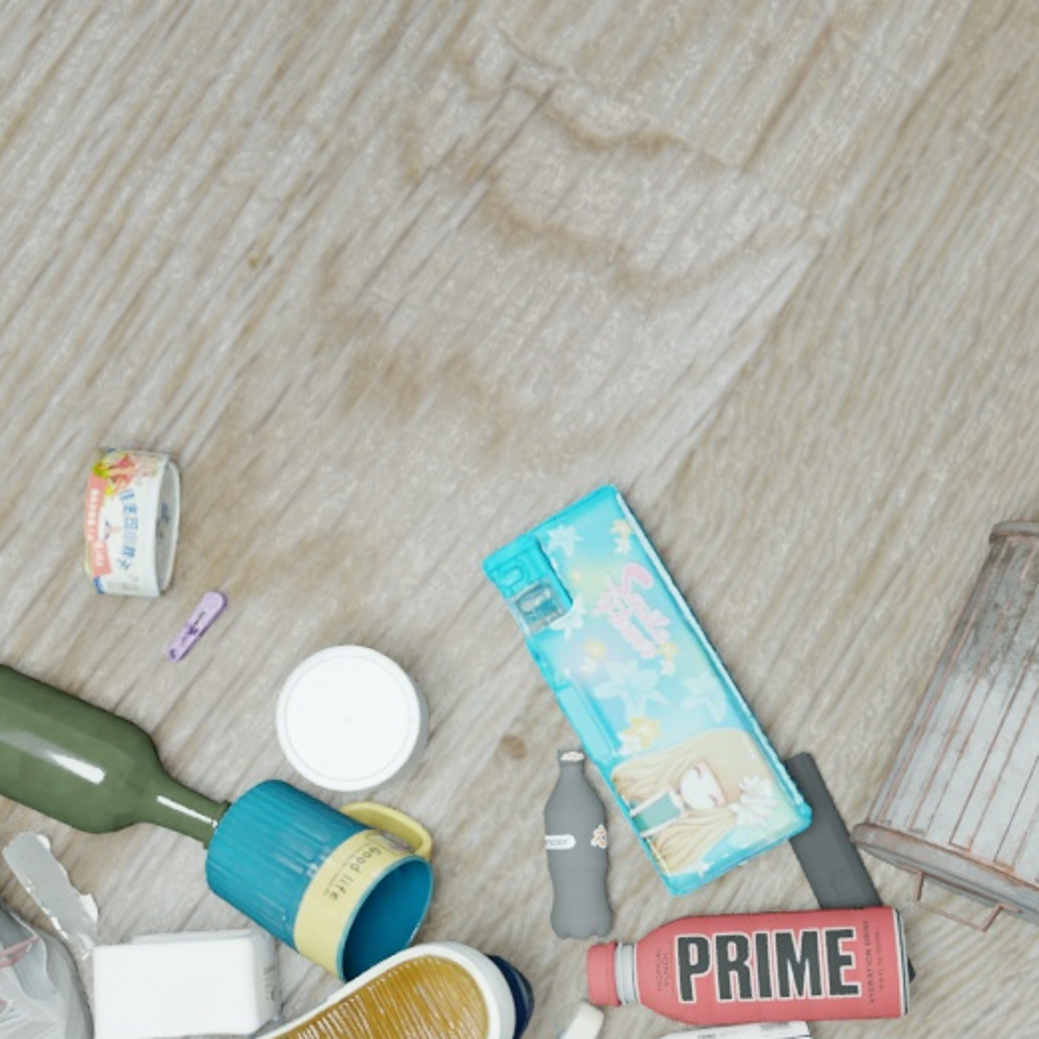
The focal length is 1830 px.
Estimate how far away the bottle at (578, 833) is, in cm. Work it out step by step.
Endpoints: (571, 750), (582, 939)
True size ≈ 11.0 cm
Size in pixels = √((582 − 571)² + (939 − 750)²) = 189 px
Depth = focal length × true size ÷ size in pixels = 1830 × 11.0 ÷ 189 = 106.5 cm
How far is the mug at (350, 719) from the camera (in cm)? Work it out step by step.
Endpoints: (274, 719), (425, 719)
True size ≈ 8.7 cm
Size in pixels = 425 − 274 = 151 px
Depth = focal length × true size ÷ size in pixels = 1830 × 8.7 ÷ 151 = 105.4 cm
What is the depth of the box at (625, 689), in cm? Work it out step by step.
Endpoints: (542, 520), (745, 861)
True size ≈ 22.9 cm
Size in pixels = √((745 − 542)² + (861 − 520)²) = 397 px
Depth = focal length × true size ÷ size in pixels = 1830 × 22.9 ÷ 397 = 105.6 cm
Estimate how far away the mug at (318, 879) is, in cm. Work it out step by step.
Endpoints: (221, 818), (415, 936)
True size ≈ 13.0 cm
Size in pixels = √((415 − 221)² + (936 − 818)²) = 227 px
Depth = focal length × true size ÷ size in pixels = 1830 × 13.0 ÷ 227 = 104.8 cm
